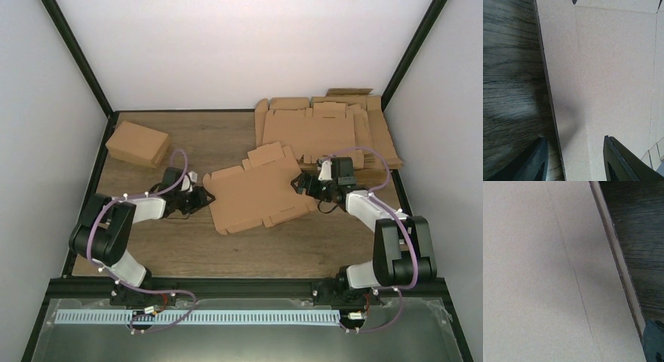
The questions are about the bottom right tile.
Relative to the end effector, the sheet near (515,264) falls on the left.
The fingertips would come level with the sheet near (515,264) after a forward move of 0.085 m.
